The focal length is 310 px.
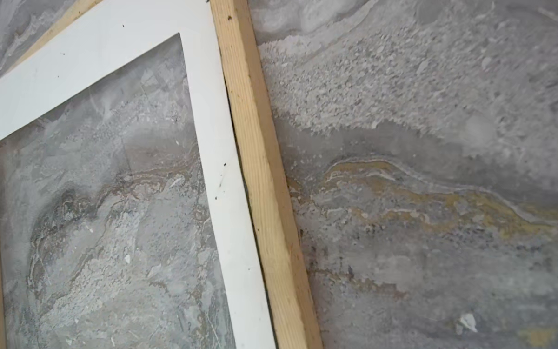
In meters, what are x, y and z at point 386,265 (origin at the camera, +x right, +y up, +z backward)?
(0.048, -0.039, -0.145)

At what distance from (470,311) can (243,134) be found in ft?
0.404

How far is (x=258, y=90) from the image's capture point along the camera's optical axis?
0.557 feet

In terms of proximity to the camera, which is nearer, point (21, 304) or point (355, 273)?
point (355, 273)

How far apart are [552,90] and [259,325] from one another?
15.6 cm

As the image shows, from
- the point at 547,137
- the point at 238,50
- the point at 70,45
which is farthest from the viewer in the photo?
the point at 70,45

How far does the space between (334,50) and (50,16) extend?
279 mm

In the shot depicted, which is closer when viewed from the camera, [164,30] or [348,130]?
[348,130]

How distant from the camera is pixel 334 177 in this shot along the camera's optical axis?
0.159 metres

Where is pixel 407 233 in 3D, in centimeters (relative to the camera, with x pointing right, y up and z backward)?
(5.6, -2.5, -14.4)

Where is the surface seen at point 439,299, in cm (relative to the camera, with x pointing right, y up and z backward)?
(6.6, -5.0, -13.6)

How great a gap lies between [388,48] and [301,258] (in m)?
0.101

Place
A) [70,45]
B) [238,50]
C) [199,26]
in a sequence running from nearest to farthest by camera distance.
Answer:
[238,50]
[199,26]
[70,45]

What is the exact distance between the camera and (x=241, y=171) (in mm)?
175

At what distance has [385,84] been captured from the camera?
0.156m

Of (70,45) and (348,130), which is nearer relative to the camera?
(348,130)

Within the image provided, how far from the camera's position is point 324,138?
0.539 ft

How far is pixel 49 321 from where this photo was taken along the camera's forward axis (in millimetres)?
236

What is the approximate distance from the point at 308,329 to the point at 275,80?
12.2cm

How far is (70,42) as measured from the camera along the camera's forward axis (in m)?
0.247

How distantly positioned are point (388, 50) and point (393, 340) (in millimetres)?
123

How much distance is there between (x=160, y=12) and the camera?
217mm

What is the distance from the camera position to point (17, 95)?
277 mm
